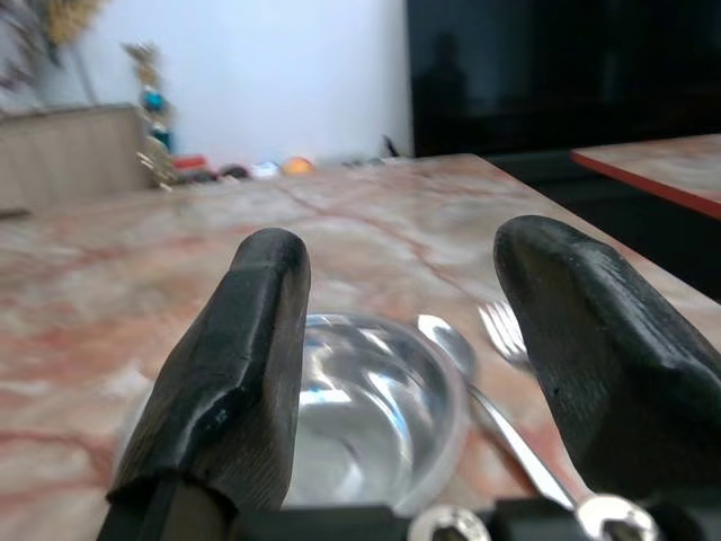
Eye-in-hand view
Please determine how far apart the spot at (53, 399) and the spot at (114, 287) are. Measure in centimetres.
19.5 centimetres
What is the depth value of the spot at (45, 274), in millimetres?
The spot at (45, 274) sits about 532 millimetres away.
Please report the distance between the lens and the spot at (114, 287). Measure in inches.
About 18.3 inches from the camera.
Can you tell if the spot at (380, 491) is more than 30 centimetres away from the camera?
no
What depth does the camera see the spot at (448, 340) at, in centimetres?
Estimated at 30.6 centimetres.
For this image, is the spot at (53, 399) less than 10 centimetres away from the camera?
no
